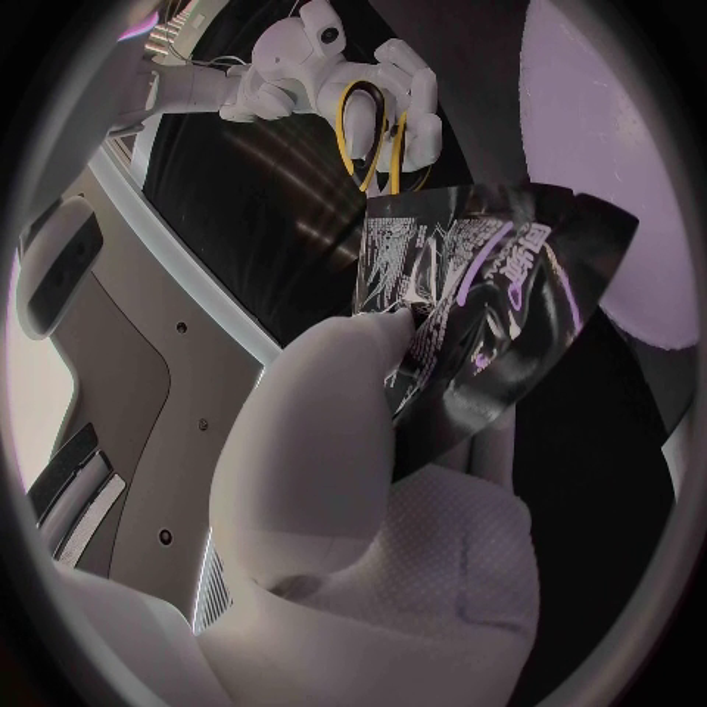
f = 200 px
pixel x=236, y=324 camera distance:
141 cm
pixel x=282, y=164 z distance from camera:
92 cm
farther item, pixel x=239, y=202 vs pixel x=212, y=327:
pixel x=212, y=327
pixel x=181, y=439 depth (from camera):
90 cm
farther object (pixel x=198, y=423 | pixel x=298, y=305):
pixel x=298, y=305
